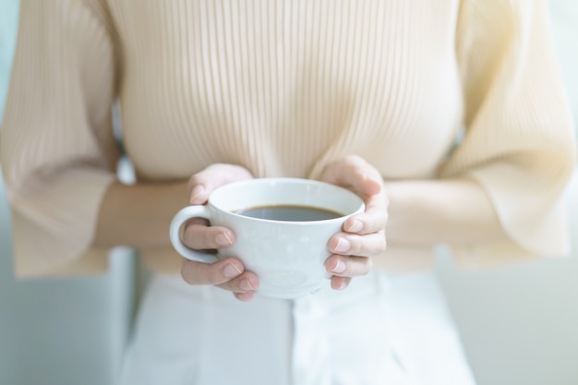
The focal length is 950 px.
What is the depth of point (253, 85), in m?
0.775
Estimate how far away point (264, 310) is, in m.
0.797
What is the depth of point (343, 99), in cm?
77.4
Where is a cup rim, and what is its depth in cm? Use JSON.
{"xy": [283, 180], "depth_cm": 69.7}
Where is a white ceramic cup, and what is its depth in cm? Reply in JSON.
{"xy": [273, 239], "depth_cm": 60.6}
